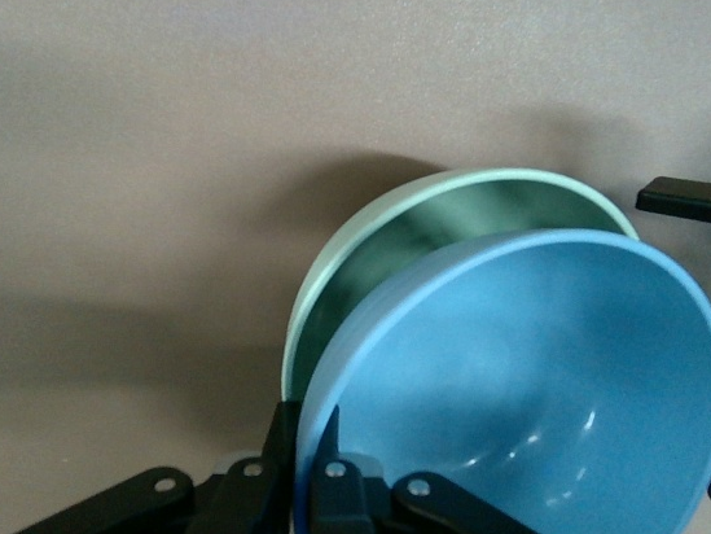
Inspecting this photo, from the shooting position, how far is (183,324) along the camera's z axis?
197mm

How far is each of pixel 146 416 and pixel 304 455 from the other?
0.12m

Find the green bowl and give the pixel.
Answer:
[355,261]

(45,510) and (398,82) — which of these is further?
(45,510)

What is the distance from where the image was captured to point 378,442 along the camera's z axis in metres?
0.17

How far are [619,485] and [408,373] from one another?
0.248 feet

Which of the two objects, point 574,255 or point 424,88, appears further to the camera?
point 424,88

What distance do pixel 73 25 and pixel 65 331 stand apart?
10.8cm

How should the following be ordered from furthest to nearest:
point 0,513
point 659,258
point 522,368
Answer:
point 0,513 → point 522,368 → point 659,258

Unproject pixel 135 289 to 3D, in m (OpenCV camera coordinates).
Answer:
(-0.084, 0.009, 0.187)

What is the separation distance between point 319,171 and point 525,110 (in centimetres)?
8.5

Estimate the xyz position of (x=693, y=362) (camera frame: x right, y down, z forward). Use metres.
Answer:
(0.100, 0.028, 0.151)

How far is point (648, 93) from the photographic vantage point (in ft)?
0.69

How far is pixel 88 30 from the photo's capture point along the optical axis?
0.15 metres

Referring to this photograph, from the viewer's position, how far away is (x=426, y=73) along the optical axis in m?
0.18

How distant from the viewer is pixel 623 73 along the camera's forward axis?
7.99 inches

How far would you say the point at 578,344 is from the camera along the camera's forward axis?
0.17 m

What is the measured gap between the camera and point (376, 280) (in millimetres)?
193
